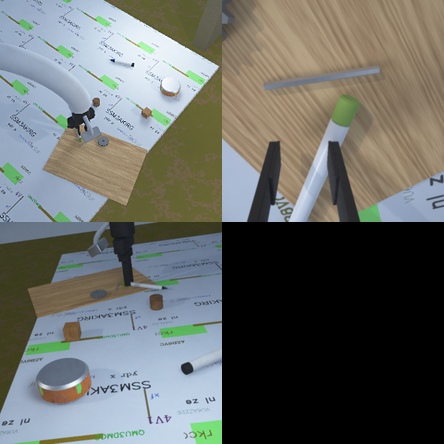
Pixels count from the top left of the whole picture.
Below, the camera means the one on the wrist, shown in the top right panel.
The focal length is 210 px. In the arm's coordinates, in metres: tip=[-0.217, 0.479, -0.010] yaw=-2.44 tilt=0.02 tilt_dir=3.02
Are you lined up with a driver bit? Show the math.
Driver bit: pixel (321, 77)
Where the gripper would land: (303, 140)
Gap right in the picture ≈ 0.009 m
Gap up in the picture ≈ 0.038 m
Picture right, in the arm's axes = (cos(yaw), sin(yaw)) = (cos(-2.44), sin(-2.44)) = (-0.764, -0.645)
Picture up, in the arm's axes = (-sin(yaw), cos(yaw)) = (0.645, -0.764)
Move = gap right * picture right + gap up * picture up = 0.009 * (-0.764, -0.645) + 0.038 * (0.645, -0.764) = (0.018, -0.035) m
Target = tip + move = (-0.217, 0.479) + (0.018, -0.035) = (-0.199, 0.444) m
Length of the move = sqrt(0.018^2 + (-0.035)^2) = 0.039 m
Lined up (within 0.02 m)? 0.039 >= 0.02, so no
